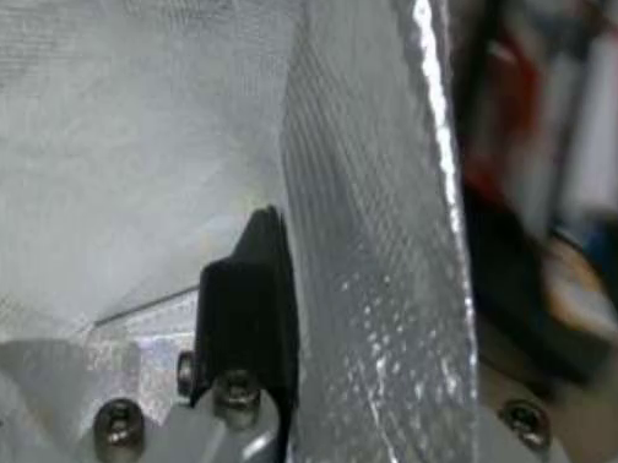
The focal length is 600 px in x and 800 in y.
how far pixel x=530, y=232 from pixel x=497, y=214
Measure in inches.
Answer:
About 2.5 inches, straight-line.
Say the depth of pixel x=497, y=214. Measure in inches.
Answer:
45.6 inches, roughly.
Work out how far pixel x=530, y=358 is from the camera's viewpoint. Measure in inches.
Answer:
That's 38.8 inches.
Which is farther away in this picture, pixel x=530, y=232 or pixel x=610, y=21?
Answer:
That would be pixel x=530, y=232.
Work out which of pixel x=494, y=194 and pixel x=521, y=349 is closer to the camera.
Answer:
Looks like pixel x=521, y=349.
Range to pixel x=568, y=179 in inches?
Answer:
Roughly 39.7 inches.
